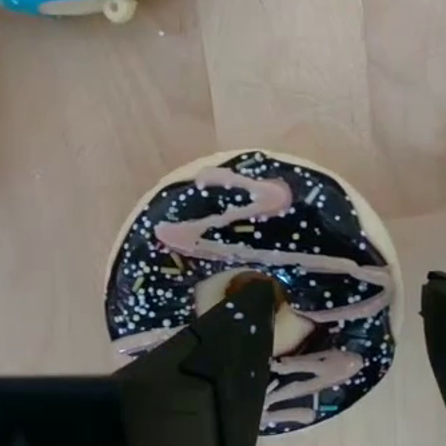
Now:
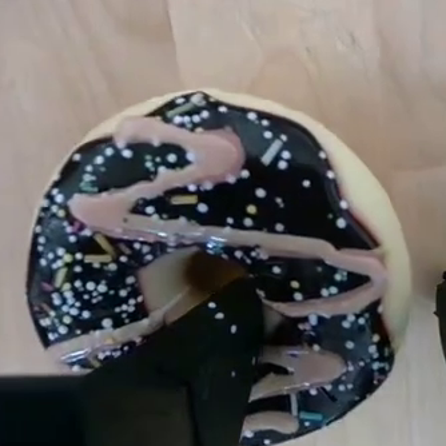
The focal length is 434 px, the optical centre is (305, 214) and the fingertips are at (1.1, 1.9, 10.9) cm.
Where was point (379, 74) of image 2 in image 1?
[372, 144]
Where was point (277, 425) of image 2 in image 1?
[296, 417]
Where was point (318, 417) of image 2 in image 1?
[334, 408]
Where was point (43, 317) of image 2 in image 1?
[117, 314]
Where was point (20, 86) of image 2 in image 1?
[89, 149]
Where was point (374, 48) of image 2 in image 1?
[368, 126]
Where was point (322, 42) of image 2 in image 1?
[328, 120]
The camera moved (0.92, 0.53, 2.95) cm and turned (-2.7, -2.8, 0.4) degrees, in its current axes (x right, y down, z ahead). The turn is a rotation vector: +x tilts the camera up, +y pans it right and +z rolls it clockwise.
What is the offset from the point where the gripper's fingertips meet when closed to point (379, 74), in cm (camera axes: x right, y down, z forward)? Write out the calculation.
Same point in image 1: (372, 144)
Lens distortion: small
With the camera's turn undone = (372, 144) rotated by (2.7, 2.8, -0.4) degrees = (394, 122)
Disparity in y = 122 - 74 = 48 px
Pixels from centre = 122 - 214 = -92 px
Depth = (focal length * move down - pixels from centre * move ahead) / disparity = (434 * 0.53 - (-92) * 2.95) / 48 = (230.02 - (-271.4)) / 48 = 501.42 / 48 = 10.4 cm
Right of the camera = (x - centre x) * depth / focal length = (379 - 305) * 10.4 / 434 = 1.8 cm
Down from the camera = (y - centre y) * depth / focal length = (74 - 214) * 10.4 / 434 = -3.4 cm
From the fingertips = (right, down, depth) - fingertips = (1.8, -3.4, 10.4) - (1.1, 1.9, 10.9) = (0.7, -5.3, -0.5) cm
Would closing now pinch that exact spot? no
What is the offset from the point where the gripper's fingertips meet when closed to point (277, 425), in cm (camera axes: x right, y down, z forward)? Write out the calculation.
Same point in image 1: (296, 417)
Lens distortion: small
With the camera's turn undone = (296, 417) rotated by (2.7, 2.8, -0.4) degrees = (319, 393)
Disparity in x = 319 - 277 = 42 px
Pixels from centre = 319 - 305 = 14 px
Depth = (focal length * move right - pixels from centre * move ahead) / disparity = (434 * 0.92 - 14 * 2.95) / 42 = (399.28 - 41.3) / 42 = 357.98 / 42 = 8.5 cm
Right of the camera = (x - centre x) * depth / focal length = (277 - 305) * 8.5 / 434 = -0.5 cm
Down from the camera = (y - centre y) * depth / focal length = (425 - 214) * 8.5 / 434 = 4.1 cm
From the fingertips = (right, down, depth) - fingertips = (-0.5, 4.1, 8.5) - (1.1, 1.9, 10.9) = (-1.6, 2.2, -2.4) cm
Would closing now pinch that exact spot? maybe
